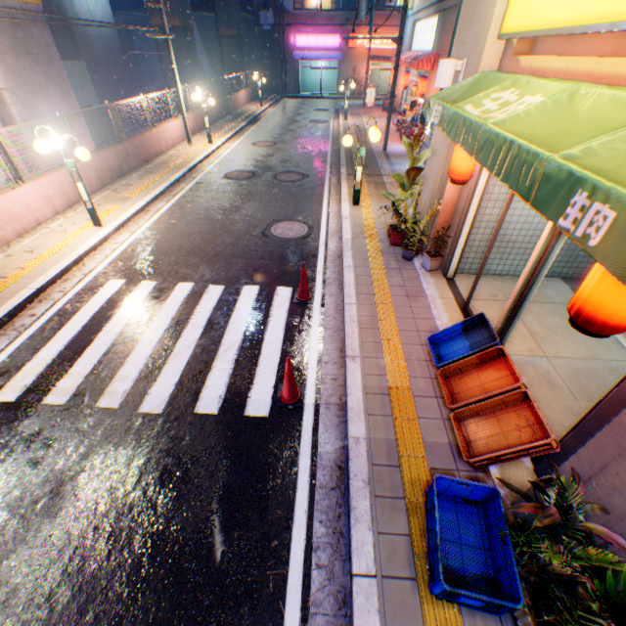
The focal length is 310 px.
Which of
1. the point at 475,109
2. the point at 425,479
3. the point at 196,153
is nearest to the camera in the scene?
the point at 425,479

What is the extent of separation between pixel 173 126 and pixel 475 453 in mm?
18048

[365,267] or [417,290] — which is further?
[365,267]

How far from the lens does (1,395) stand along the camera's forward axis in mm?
4645

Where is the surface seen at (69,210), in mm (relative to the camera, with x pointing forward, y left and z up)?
(9328, 7244, 3046)

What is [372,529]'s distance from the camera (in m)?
3.22

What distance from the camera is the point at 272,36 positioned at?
32.5m

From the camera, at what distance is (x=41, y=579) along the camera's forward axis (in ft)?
10.00

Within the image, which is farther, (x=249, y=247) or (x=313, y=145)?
(x=313, y=145)

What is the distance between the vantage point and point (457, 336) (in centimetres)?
502

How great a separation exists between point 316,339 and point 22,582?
14.5ft

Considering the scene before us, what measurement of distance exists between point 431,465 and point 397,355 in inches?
68.9

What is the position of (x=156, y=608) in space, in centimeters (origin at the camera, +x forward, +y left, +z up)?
(290, 145, -274)

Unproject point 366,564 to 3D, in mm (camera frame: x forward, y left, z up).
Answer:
(2998, -511, -2412)

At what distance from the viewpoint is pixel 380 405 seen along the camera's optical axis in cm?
436

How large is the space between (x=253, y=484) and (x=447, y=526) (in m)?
2.16

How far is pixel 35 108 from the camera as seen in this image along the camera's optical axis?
9922 millimetres

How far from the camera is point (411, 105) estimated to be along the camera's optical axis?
16.2m

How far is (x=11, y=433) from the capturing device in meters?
4.19

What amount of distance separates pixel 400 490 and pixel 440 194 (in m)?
5.59

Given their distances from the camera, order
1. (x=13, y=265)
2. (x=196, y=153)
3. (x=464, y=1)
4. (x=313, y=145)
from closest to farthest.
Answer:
(x=464, y=1)
(x=13, y=265)
(x=196, y=153)
(x=313, y=145)

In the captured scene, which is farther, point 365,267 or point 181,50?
point 181,50

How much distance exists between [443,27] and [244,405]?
20.5 m
